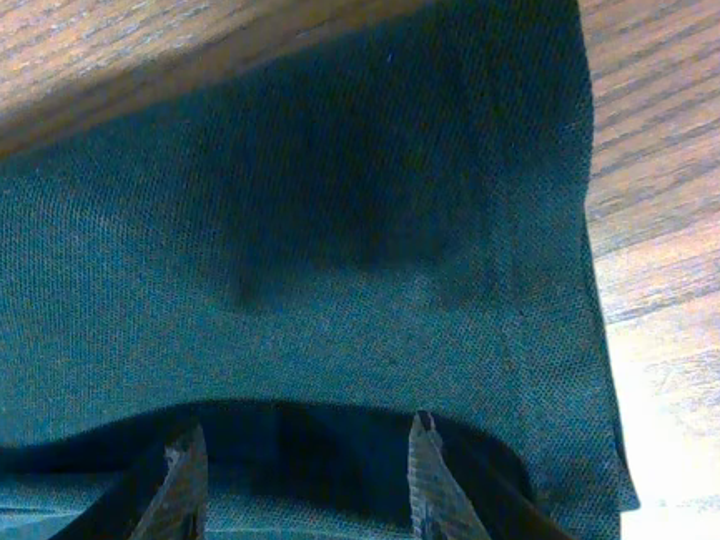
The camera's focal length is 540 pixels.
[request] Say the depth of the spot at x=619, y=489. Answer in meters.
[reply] The depth of the spot at x=619, y=489 is 0.143 meters.
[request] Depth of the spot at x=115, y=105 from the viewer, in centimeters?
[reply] From the viewpoint of this photo, the spot at x=115, y=105 is 11.6 centimeters away.
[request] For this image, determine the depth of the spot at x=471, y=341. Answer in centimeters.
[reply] Measured from the camera, the spot at x=471, y=341 is 12.9 centimeters away.
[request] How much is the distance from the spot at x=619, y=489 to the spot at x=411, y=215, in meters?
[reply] The actual distance between the spot at x=619, y=489 and the spot at x=411, y=215 is close to 0.090 meters.
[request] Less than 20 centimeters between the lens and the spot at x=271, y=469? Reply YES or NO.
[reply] YES.
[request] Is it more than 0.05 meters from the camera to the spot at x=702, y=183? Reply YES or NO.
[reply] YES.
